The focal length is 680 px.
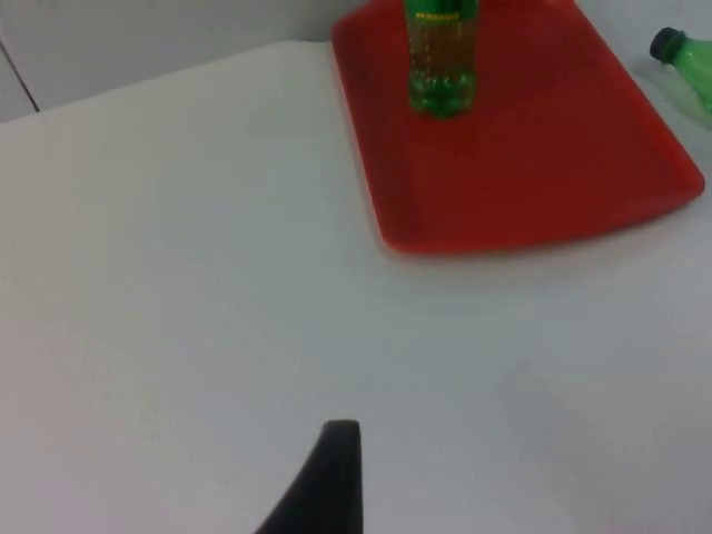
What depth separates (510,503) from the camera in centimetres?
40.0

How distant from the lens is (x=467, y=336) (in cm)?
47.6

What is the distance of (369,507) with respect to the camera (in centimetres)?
40.6

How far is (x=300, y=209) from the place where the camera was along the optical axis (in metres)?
0.573

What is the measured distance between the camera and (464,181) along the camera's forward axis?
0.573 meters

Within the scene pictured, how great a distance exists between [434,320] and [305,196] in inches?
6.76

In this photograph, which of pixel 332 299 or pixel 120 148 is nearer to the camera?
pixel 332 299

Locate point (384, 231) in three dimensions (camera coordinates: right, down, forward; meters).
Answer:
(0.019, -0.037, 0.529)

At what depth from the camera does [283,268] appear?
1.748ft

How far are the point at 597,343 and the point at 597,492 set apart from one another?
10.5 centimetres

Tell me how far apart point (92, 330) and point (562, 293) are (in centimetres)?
34.6

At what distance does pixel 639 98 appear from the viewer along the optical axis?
0.611m

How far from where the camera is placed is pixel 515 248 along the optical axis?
1.719ft

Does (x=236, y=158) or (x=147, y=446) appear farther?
(x=236, y=158)

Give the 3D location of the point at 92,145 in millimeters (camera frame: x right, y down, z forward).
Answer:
(-255, -128, 657)

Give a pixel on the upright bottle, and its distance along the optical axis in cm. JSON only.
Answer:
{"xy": [439, 56], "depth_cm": 58.4}

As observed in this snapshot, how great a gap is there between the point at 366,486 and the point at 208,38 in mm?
505

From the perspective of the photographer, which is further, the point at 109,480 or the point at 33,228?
the point at 33,228
